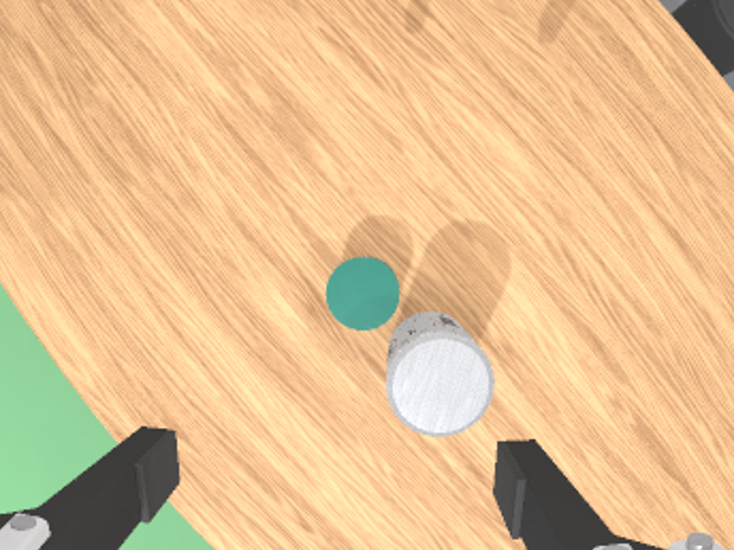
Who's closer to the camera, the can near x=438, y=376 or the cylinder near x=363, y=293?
can

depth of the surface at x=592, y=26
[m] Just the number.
0.439

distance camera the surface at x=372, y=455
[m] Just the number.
0.463

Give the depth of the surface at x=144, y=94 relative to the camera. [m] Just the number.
0.460

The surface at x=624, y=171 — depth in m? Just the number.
0.443

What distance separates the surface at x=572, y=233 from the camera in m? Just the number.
0.447

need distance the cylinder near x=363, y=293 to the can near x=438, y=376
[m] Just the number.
0.095

